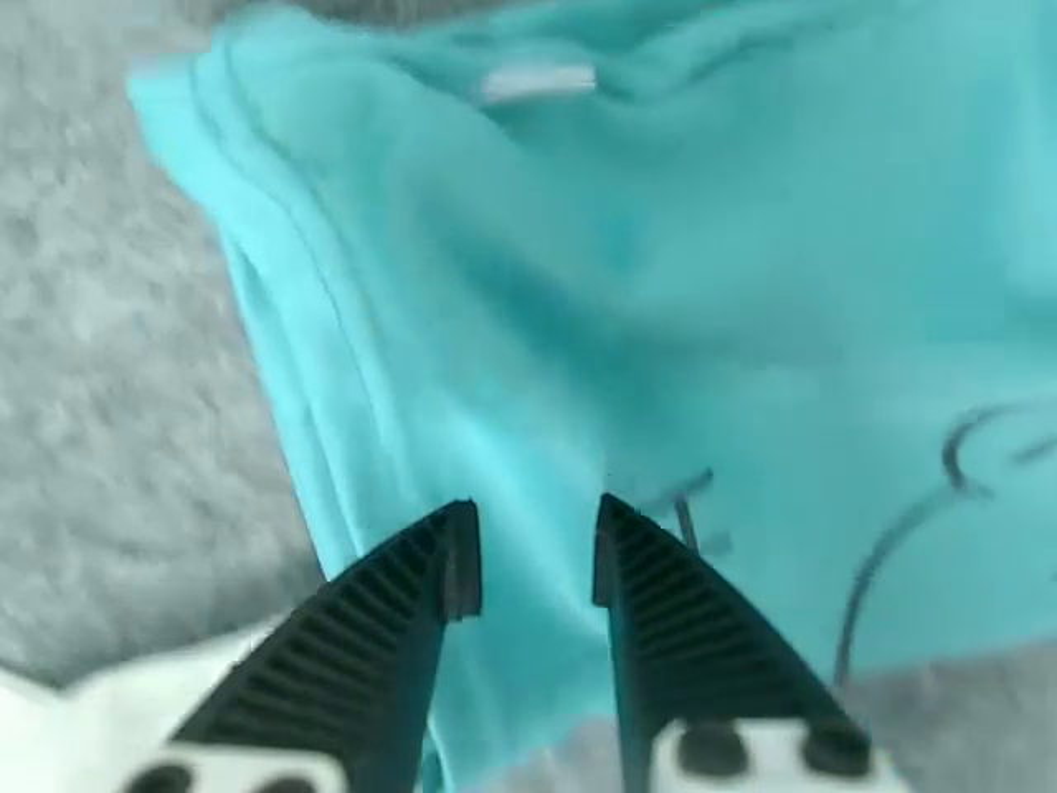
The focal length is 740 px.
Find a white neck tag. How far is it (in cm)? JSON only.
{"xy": [539, 81], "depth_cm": 12.5}
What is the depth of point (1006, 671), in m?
0.171
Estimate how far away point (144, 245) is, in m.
0.139
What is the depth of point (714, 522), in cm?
14.8
